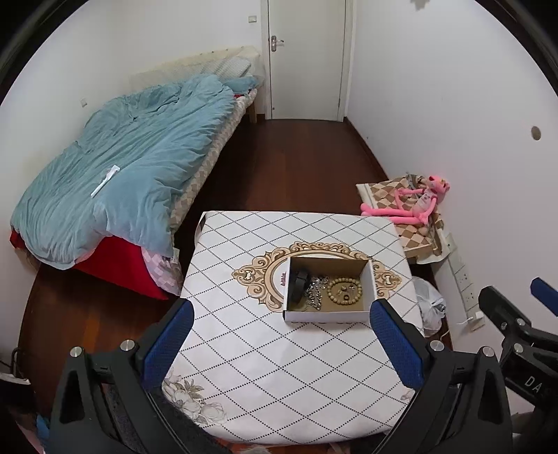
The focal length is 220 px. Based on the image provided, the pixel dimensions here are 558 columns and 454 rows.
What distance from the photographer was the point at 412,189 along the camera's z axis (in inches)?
37.53

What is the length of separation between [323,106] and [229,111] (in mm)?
1506

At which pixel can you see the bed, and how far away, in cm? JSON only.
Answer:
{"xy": [115, 182], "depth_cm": 47.0}

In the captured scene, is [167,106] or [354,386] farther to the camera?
[167,106]

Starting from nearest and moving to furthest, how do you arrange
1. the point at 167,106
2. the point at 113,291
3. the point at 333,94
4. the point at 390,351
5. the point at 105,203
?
the point at 390,351, the point at 105,203, the point at 113,291, the point at 167,106, the point at 333,94

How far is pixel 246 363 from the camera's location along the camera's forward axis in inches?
14.31

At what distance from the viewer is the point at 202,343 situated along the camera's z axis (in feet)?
1.268

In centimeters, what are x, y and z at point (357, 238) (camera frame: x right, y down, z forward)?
(21.2, 0.3, 55.8)

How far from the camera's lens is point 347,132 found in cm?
205.9

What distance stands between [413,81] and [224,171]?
146.9cm

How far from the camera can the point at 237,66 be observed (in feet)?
5.266

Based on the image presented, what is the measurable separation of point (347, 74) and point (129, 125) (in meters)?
2.197

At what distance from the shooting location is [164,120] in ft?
3.208

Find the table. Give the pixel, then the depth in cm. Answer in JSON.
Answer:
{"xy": [244, 367], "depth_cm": 35.9}

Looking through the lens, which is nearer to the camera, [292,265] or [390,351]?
[390,351]

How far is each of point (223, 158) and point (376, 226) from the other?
4.862 ft

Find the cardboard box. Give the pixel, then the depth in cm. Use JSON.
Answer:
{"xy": [327, 316], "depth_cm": 37.8}

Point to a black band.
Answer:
(299, 285)

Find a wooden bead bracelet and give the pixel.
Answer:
(343, 292)

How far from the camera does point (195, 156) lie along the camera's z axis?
73.0 cm

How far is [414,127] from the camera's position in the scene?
3.070ft

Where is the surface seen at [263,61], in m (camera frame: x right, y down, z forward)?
(-0.172, -1.851, 1.695)
